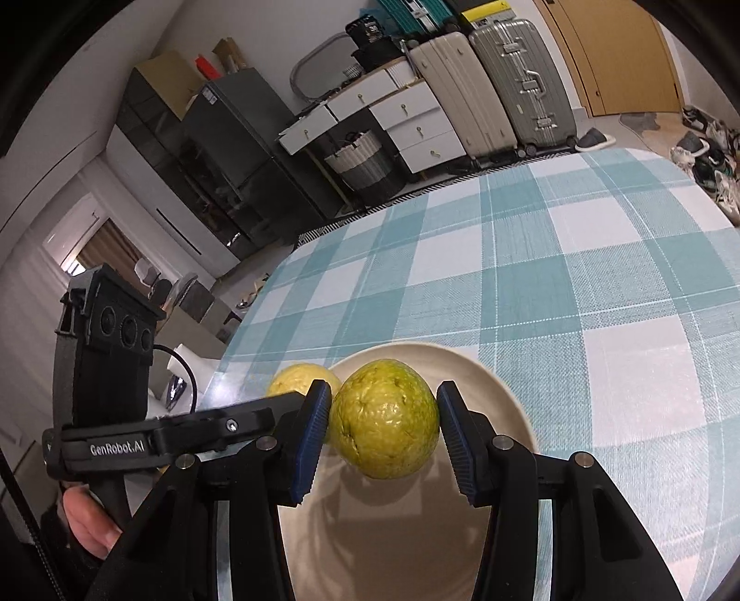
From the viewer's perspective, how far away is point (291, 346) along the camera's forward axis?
326 mm

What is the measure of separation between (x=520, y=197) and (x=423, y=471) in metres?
0.284

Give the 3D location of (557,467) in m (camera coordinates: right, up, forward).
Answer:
(0.052, -0.044, 0.065)

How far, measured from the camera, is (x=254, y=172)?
5.444 ft

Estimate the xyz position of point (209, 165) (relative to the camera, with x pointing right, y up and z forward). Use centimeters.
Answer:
(-144.7, 128.1, 177.0)

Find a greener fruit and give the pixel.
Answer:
(384, 419)

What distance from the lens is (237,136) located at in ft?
4.660

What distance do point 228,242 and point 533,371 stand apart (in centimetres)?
299.2

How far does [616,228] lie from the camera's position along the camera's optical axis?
0.172m

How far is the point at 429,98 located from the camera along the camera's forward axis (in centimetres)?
108.9

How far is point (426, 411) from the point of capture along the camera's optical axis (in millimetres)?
103

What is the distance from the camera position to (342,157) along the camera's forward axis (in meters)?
1.455

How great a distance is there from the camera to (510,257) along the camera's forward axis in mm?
224

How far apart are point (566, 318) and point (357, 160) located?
5.336 feet

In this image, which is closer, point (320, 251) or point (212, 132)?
point (320, 251)

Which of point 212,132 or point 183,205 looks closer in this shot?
point 212,132

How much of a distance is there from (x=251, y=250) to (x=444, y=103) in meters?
2.207
